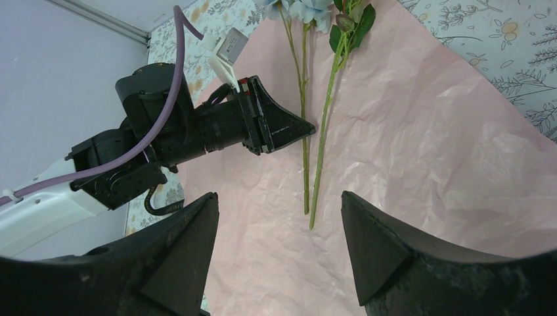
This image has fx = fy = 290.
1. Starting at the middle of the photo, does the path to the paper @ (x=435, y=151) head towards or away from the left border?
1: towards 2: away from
2
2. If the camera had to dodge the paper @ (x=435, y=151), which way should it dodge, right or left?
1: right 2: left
2
